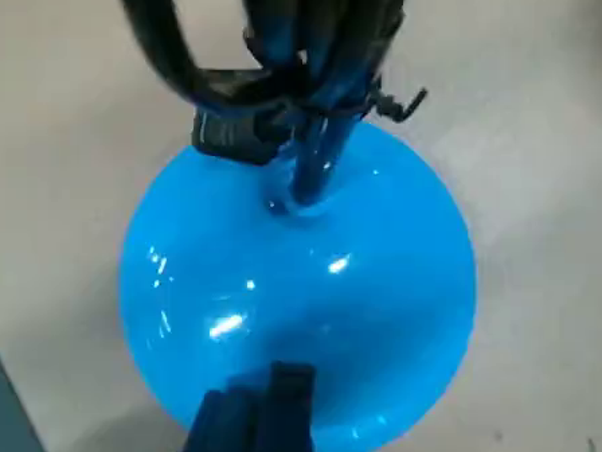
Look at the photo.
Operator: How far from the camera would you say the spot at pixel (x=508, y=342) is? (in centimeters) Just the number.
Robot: 20.8
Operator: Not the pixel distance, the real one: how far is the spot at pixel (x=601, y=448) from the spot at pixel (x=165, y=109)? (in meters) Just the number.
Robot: 0.224
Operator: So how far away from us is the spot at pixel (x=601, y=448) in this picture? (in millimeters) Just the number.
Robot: 204
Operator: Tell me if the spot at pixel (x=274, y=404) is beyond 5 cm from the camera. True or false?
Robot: true
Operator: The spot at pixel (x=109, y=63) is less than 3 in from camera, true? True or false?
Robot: false
